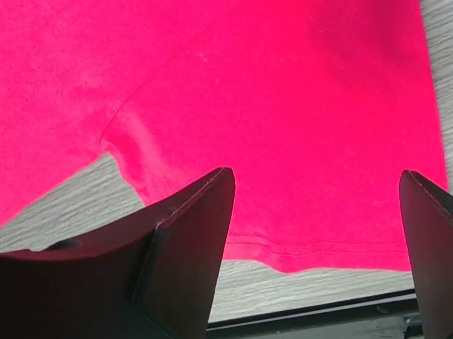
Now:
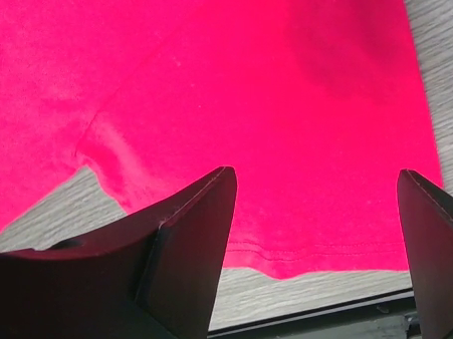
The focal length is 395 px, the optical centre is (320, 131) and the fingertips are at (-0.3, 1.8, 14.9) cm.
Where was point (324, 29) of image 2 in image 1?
[345, 35]
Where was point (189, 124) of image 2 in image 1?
[210, 118]
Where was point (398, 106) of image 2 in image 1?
[409, 111]
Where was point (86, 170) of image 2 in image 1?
[107, 156]
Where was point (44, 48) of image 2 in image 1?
[80, 39]
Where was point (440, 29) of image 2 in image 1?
out of view
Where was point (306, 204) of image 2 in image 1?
[316, 200]
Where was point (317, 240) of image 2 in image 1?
[324, 237]
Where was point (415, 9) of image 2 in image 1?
[431, 21]
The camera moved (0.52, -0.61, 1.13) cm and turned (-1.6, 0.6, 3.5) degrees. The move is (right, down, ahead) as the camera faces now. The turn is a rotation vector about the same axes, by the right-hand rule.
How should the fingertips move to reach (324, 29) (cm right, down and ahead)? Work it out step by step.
Match in image 1: (345, 35)
Lens distortion: small, but the point shifts too little to triangulate reliably
Depth by eye ≈ 17.3 cm
Right of the camera = (x - centre x) × depth / focal length = (324 - 320) × 17.3 / 395 = 0.2 cm
Down from the camera = (y - centre y) × depth / focal length = (29 - 131) × 17.3 / 395 = -4.5 cm
Offset = (right, down, depth) - fingertips = (0.2, -4.5, 17.3) - (-0.3, 1.8, 14.9) = (0.5, -6.3, 2.4) cm
Would the fingertips close on that exact spot? no
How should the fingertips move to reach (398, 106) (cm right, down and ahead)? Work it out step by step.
Match in image 1: (409, 111)
Lens distortion: small
Without the rotation = (409, 111) rotated by (1.6, -0.6, -3.5) degrees = (403, 95)
Parallax in y = 95 - 106 = -11 px
Pixels from centre = 95 - 131 = -36 px
Depth = (focal length × move down - pixels from centre × move ahead) / parallax = (395 × (-0.61) - (-36) × 1.13) / (-11) = (-240.95 - (-40.68)) / (-11) = -200.27 / (-11) = 18.2 cm
Right of the camera = (x - centre x) × depth / focal length = (398 - 320) × 18.2 / 395 = 3.6 cm
Down from the camera = (y - centre y) × depth / focal length = (106 - 131) × 18.2 / 395 = -1.2 cm
Offset = (right, down, depth) - fingertips = (3.6, -1.2, 18.2) - (-0.3, 1.8, 14.9) = (3.9, -3.0, 3.3) cm
Would the fingertips close on that exact spot? no
